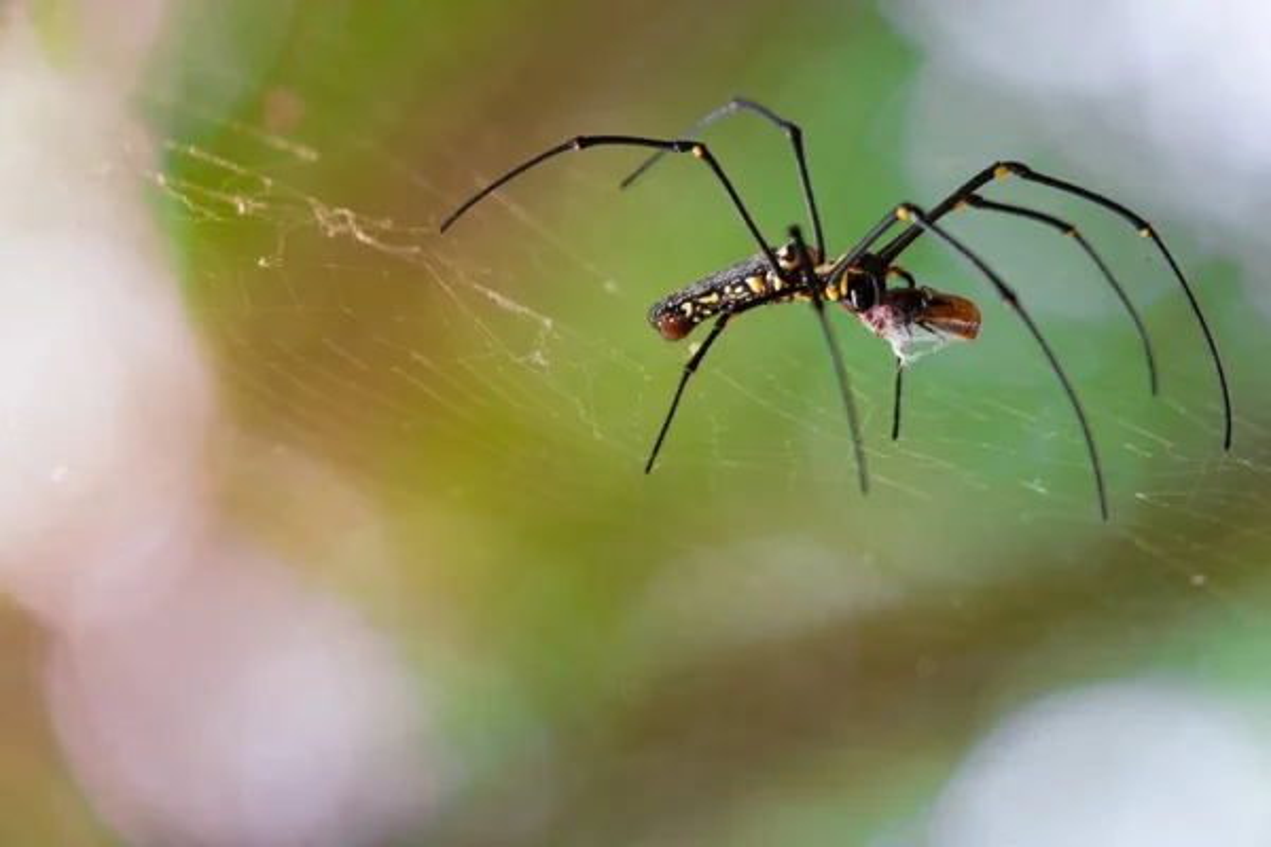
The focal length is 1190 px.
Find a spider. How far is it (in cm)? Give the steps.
Position in the image: (867, 276)
Endpoints: (467, 200), (1216, 346)
Size in pixels = √((1216 − 467)² + (346 − 200)²) = 763 px
Real size ≈ 12.0 cm
Distance from the camera = focal length × real size ÷ size in pixels = 1190 × 12.0 ÷ 763 = 18.7 cm
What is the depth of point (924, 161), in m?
0.259
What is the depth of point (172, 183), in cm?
23.4
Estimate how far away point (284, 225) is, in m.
0.230
